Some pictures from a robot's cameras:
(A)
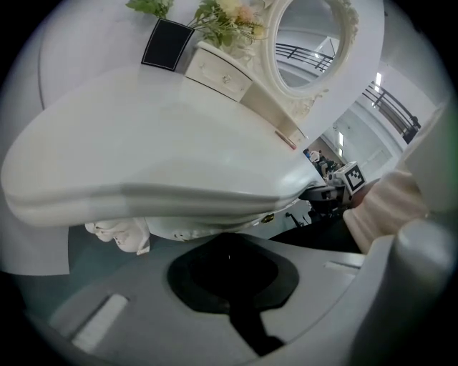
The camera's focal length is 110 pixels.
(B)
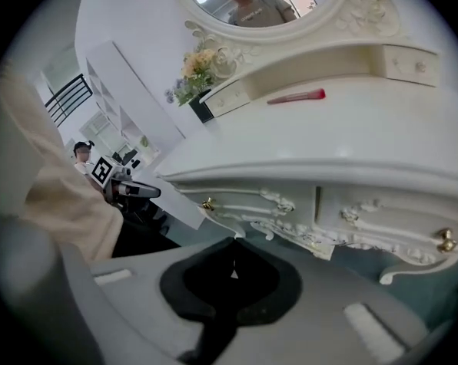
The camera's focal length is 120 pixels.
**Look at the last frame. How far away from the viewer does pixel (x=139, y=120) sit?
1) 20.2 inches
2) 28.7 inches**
2

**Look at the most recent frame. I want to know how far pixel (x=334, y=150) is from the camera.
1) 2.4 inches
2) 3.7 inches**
1

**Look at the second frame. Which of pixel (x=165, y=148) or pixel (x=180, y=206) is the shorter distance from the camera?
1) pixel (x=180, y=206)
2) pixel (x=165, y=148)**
2

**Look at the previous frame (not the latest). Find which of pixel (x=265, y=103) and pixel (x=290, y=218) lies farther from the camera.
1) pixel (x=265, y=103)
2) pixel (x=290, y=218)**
2

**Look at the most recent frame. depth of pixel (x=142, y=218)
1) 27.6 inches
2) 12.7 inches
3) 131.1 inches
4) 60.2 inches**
4

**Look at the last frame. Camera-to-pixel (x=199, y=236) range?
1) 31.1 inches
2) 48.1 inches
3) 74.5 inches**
2

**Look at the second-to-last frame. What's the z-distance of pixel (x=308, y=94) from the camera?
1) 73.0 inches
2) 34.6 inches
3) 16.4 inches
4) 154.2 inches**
3

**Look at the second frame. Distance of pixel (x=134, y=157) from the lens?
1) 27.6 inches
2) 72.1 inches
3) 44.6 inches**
2

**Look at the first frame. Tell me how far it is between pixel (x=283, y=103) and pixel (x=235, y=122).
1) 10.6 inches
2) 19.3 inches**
2

